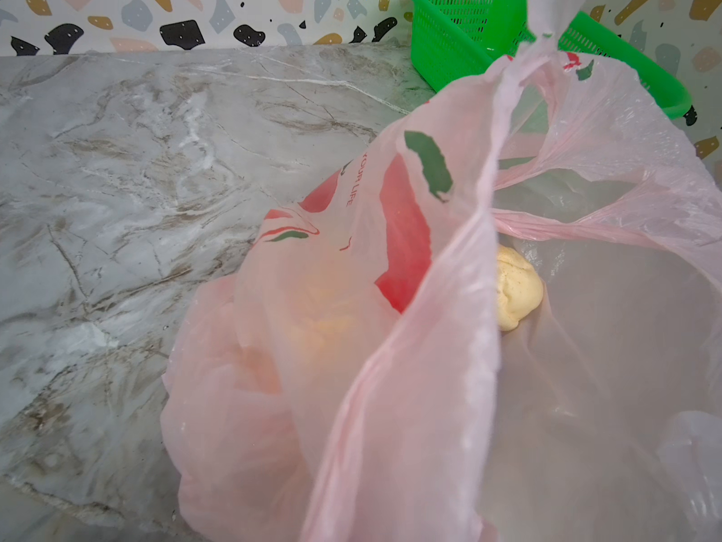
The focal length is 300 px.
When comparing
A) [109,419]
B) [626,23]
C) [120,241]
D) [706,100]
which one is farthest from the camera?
[626,23]

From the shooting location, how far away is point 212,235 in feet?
0.99

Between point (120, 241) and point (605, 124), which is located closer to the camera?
point (605, 124)

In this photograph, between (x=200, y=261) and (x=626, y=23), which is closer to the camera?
(x=200, y=261)

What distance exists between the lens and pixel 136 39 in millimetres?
463

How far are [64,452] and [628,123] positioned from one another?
399 millimetres

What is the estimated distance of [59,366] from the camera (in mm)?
221

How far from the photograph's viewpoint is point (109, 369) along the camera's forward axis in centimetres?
22.5

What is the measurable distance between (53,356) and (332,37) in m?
0.60

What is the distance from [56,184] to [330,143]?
0.29m

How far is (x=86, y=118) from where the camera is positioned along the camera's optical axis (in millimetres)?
361

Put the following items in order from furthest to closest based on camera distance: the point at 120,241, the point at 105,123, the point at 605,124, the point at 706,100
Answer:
1. the point at 706,100
2. the point at 105,123
3. the point at 120,241
4. the point at 605,124

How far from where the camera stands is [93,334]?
236 millimetres

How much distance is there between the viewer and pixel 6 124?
1.104 ft

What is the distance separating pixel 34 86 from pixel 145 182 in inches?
8.36

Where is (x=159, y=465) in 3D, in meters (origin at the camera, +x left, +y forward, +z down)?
(0.137, 0.199, 0.124)

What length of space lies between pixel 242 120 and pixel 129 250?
0.688ft

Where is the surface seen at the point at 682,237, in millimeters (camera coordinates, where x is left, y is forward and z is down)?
(-179, 173, -17)

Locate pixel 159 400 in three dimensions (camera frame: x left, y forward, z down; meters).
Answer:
(0.150, 0.220, 0.090)

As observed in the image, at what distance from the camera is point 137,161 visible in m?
0.34

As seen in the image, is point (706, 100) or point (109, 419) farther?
point (706, 100)

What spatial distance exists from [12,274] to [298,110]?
342 millimetres

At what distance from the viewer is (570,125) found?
178 millimetres
